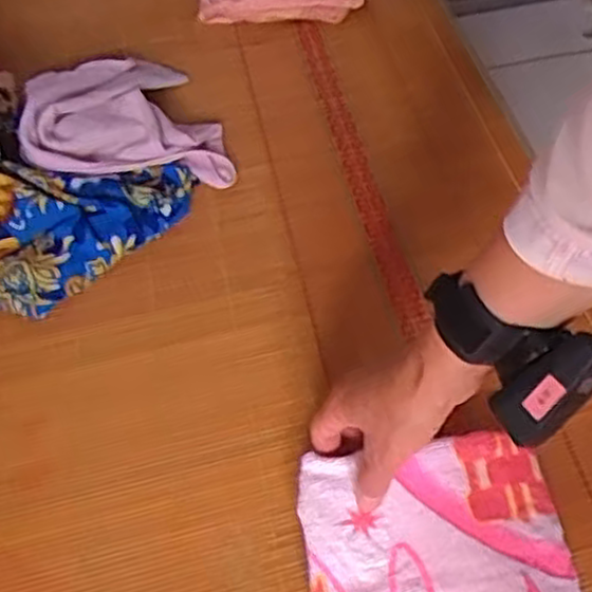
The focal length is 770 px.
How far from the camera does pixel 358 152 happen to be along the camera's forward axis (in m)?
0.75

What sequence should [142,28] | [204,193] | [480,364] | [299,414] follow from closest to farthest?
1. [480,364]
2. [299,414]
3. [204,193]
4. [142,28]

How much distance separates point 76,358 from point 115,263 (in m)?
0.09

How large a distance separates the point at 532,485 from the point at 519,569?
58 mm

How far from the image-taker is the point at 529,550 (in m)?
0.48

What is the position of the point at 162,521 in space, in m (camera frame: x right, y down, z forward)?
(-0.090, 0.153, 0.548)

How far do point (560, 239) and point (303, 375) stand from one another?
0.29 metres

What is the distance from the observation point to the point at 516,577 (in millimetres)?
472

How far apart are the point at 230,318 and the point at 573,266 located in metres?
0.34

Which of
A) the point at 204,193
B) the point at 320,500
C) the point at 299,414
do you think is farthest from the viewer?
the point at 204,193

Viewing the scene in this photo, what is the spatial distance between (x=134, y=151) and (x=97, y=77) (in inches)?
4.27

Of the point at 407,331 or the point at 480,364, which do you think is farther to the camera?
the point at 407,331

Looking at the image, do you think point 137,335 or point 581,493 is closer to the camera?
point 581,493

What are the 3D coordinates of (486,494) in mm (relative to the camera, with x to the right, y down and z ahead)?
(125, 129, 506)

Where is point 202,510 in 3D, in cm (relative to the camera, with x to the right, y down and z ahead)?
(-6.3, 14.6, 55.0)

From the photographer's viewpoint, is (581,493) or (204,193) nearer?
(581,493)

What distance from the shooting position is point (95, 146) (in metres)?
0.71

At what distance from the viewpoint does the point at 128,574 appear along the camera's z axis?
53.2cm

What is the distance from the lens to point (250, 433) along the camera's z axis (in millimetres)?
581

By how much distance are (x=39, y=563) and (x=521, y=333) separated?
0.35 meters

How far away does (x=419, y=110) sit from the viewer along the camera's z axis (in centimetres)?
78.9

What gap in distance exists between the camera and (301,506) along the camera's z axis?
516mm

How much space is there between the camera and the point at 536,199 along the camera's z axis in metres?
0.36
